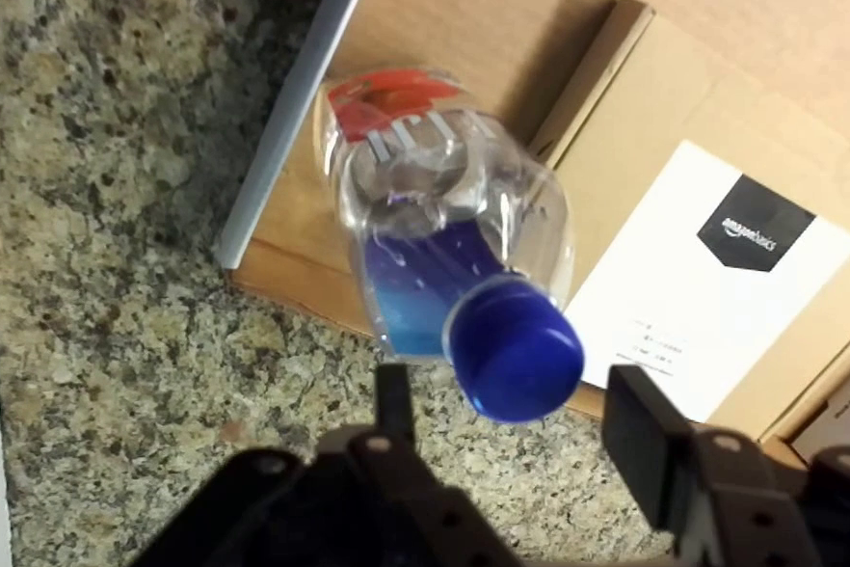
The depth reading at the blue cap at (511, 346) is 0.159 m.
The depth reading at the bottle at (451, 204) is 0.206 m.
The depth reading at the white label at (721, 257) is 0.343 m.
